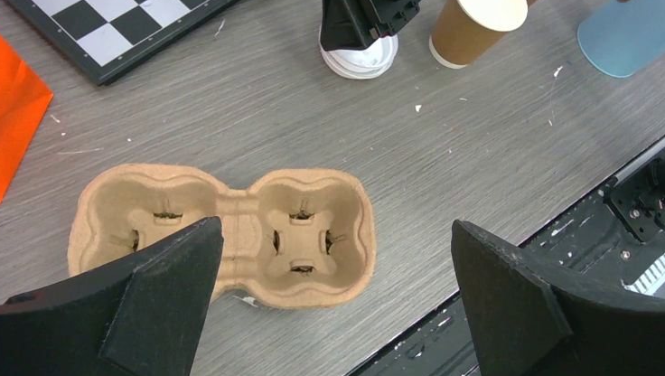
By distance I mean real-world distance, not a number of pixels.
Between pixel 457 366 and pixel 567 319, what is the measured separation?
0.34 metres

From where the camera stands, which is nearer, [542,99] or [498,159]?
[498,159]

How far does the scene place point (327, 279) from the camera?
0.31 metres

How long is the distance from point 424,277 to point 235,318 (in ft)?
0.61

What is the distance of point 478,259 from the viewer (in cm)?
12.0

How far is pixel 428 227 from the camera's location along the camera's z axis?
0.41m

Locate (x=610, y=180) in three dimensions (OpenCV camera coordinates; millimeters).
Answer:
(355, -10, 485)

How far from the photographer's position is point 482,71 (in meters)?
0.49

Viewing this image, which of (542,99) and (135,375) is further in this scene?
(542,99)

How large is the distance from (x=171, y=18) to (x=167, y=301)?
0.38 metres

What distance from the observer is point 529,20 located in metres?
0.54

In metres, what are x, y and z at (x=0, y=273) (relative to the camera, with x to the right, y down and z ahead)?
(-0.266, 0.068, 0.318)

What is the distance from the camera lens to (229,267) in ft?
0.93

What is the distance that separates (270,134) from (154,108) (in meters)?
0.12

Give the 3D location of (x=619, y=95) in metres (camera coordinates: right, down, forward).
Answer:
(0.409, -0.132, 0.537)

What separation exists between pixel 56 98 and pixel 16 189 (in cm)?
9.1

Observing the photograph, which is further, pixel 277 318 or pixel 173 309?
pixel 277 318

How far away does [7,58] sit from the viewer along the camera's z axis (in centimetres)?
29.7

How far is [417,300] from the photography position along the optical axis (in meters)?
0.38

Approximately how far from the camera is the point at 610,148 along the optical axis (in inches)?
19.77

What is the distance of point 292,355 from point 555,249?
0.31 meters

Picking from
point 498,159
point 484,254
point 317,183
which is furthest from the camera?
point 498,159

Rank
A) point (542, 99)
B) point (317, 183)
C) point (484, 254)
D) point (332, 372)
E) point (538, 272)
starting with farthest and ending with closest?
1. point (542, 99)
2. point (332, 372)
3. point (317, 183)
4. point (484, 254)
5. point (538, 272)
